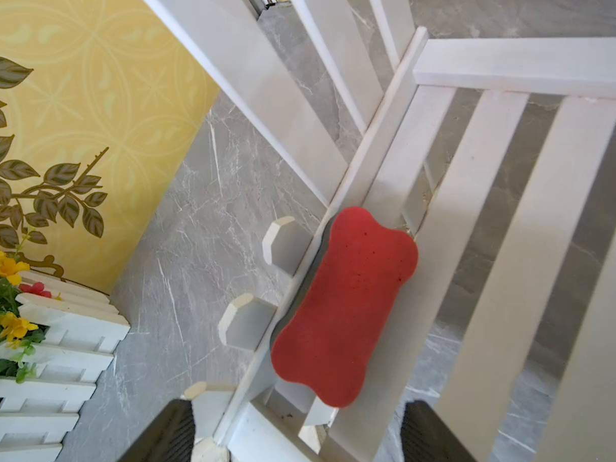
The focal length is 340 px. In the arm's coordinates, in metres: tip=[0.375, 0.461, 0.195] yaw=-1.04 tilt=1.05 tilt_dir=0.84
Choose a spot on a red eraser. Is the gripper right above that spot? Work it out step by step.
Red eraser: pixel (322, 349)
Going straight down, the gripper lands at: (357, 422)
Offset right in the picture ≈ -0.005 m
Offset up in the picture ≈ 0.024 m
Picture right, in the arm's axes = (cos(yaw), sin(yaw)) = (cos(-1.04), sin(-1.04)) = (0.506, -0.862)
Picture up, in the arm's axes = (-sin(yaw), cos(yaw)) = (0.862, 0.506)
Move = offset right × picture right + offset up × picture up = -0.005 × (0.506, -0.862) + 0.024 × (0.862, 0.506) = (0.018, 0.016) m
Target = tip + move = (0.375, 0.461) + (0.018, 0.016) = (0.393, 0.477) m
Distance to move = √(0.018² + 0.016²) = 0.024 m
Lined up (within 0.02 m)? 0.024 ≥ 0.02, so no
